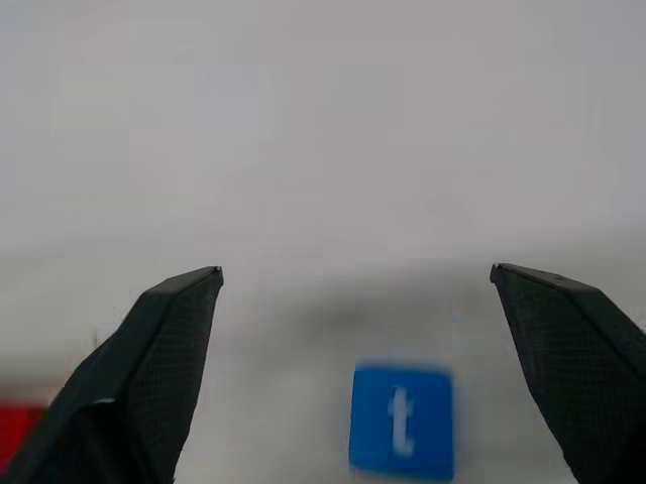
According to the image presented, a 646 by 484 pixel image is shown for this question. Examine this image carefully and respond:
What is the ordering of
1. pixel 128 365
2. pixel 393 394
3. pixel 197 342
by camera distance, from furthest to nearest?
pixel 393 394 > pixel 197 342 > pixel 128 365

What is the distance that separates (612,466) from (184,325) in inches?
3.06

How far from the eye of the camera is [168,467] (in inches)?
2.69

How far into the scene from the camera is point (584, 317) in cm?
6.9

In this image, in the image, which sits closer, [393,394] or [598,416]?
[598,416]

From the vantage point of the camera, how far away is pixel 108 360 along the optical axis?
60mm

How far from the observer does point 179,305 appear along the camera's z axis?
0.075 metres

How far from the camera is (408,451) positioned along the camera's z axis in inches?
4.61

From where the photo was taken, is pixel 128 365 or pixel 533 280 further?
pixel 533 280

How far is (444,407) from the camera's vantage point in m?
0.121

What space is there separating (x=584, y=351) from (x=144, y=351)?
2.92 inches

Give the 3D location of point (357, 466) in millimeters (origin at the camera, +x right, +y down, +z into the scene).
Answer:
(12, 67, 118)

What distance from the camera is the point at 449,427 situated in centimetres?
11.9

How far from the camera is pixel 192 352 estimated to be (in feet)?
0.264

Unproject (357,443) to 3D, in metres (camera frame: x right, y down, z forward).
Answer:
(0.012, 0.061, 0.120)

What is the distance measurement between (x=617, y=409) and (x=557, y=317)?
1.9cm

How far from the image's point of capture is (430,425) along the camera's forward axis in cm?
12.0

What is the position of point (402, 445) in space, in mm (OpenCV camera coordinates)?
(25, 61, 118)

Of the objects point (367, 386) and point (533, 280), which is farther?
point (367, 386)

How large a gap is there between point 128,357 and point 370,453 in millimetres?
86

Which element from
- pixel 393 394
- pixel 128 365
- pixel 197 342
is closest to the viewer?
pixel 128 365

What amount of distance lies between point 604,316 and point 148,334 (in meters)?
0.078

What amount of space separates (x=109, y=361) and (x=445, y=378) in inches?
3.89
